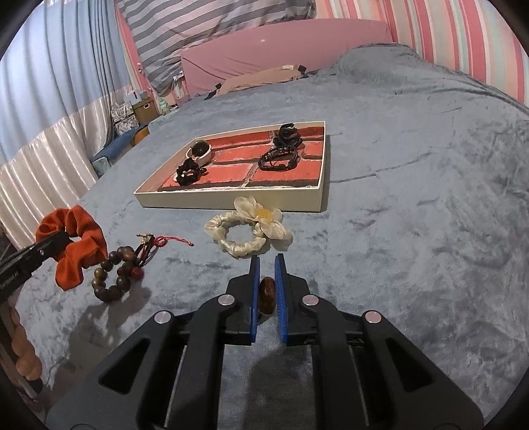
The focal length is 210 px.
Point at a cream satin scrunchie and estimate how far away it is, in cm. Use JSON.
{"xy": [265, 221], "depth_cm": 20.7}
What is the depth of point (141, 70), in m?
1.55
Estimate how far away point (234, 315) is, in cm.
7.1
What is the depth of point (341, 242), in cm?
19.8
